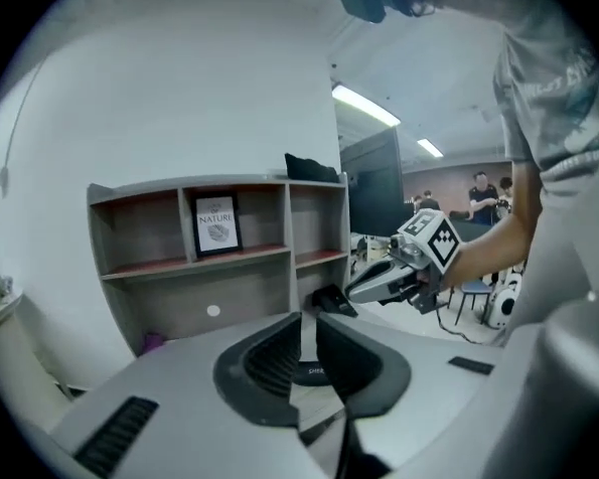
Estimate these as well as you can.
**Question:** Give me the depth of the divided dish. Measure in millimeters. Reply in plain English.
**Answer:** The camera can't see the divided dish from here.

**Question:** Locate a dark monitor with one point.
**Answer:** <375, 185>

